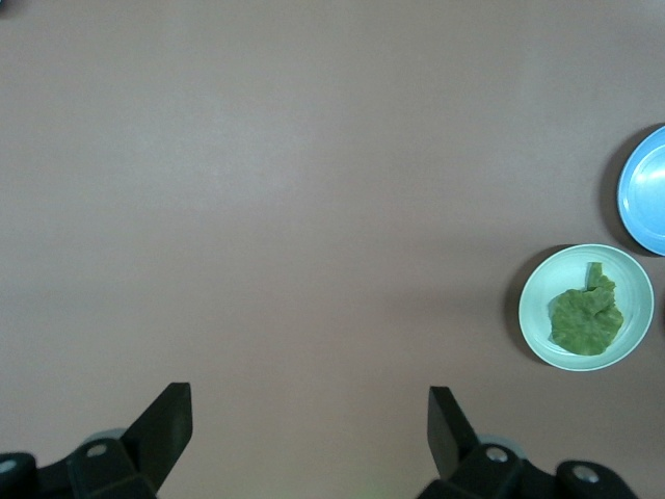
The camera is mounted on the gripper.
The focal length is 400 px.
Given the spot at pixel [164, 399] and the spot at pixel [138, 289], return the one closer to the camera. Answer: The spot at pixel [164, 399].
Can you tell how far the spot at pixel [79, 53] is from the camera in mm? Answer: 602 mm.
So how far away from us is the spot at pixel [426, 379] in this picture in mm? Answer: 656 mm.
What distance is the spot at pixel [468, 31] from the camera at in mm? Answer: 575 mm.
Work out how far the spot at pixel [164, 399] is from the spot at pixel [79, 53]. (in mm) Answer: 670 mm.
